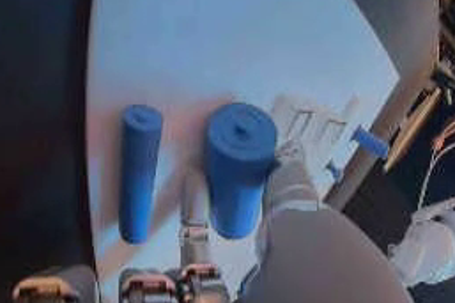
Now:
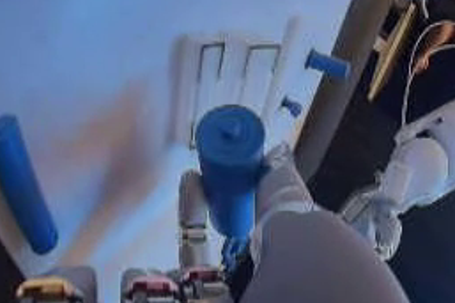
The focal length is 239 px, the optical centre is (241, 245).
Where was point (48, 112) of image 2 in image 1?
[174, 119]
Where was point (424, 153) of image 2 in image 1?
[436, 236]
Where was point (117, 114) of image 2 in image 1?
hidden
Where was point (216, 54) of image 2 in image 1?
[304, 118]
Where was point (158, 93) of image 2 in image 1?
hidden
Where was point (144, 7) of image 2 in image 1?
[267, 61]
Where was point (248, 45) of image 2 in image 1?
[327, 117]
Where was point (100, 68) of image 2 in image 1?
[222, 98]
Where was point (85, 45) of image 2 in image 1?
[220, 74]
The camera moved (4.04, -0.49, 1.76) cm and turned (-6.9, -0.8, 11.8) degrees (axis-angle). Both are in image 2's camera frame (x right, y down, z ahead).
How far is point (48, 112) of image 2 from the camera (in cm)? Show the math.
In image 1: (174, 119)
Lens distortion: too large to triangulate
Depth by eye ≈ 7.2 cm
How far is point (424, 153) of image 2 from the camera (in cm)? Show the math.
In image 1: (436, 236)
Lens distortion: too large to triangulate
Depth by eye ≈ 31.7 cm
